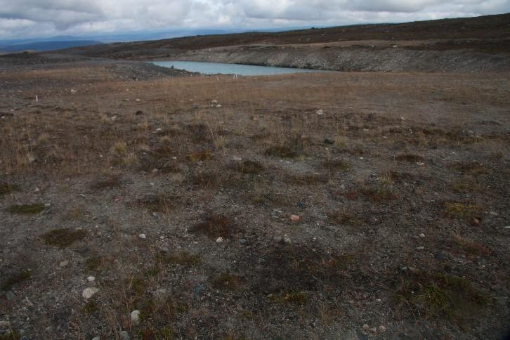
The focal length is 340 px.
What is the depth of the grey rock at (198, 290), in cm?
487.5
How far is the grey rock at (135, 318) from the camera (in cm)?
435.9
